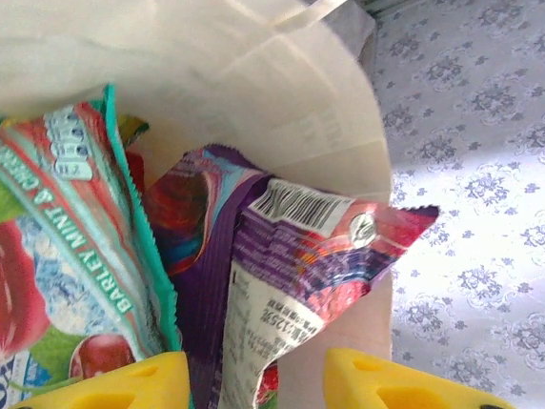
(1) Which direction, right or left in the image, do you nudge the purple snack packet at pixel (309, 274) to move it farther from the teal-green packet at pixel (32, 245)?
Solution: right
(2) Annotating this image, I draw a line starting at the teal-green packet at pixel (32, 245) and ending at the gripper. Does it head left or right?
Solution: right
